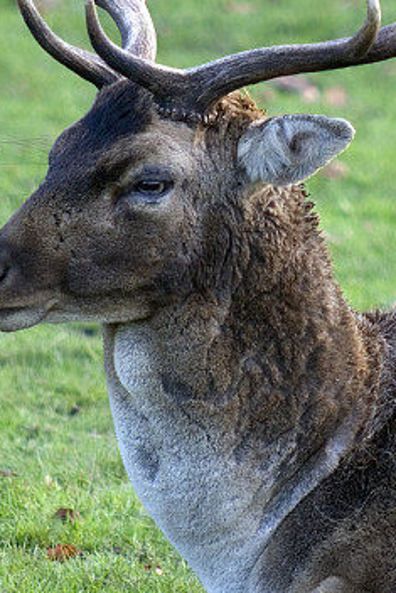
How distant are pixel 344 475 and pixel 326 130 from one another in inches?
47.3

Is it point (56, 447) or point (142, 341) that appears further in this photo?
point (56, 447)

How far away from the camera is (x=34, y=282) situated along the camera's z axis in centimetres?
1127

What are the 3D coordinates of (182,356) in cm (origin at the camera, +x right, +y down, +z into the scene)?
(-5, 19, 1153)

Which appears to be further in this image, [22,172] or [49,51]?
[22,172]

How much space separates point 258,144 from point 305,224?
0.65 metres

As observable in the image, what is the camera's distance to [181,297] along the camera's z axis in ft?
37.9

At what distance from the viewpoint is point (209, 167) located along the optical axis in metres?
11.7

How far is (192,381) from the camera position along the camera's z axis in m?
11.5

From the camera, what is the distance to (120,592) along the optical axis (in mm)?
12351

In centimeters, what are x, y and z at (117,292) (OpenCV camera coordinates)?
(-26, -1, 1141)

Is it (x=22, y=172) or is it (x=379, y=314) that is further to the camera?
(x=22, y=172)

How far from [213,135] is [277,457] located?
108cm

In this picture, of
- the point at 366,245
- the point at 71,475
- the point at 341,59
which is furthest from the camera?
the point at 366,245

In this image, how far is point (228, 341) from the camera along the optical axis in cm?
1161

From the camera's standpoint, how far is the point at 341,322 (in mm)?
12111

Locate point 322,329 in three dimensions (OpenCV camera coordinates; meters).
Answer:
(0.42, 0.11, 11.94)

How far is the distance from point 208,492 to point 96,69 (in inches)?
61.7

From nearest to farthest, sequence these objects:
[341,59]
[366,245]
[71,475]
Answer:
1. [341,59]
2. [71,475]
3. [366,245]

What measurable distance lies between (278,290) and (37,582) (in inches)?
54.4

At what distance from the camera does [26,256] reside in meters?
11.3

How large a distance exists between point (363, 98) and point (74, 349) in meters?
8.16

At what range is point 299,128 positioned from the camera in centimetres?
1127
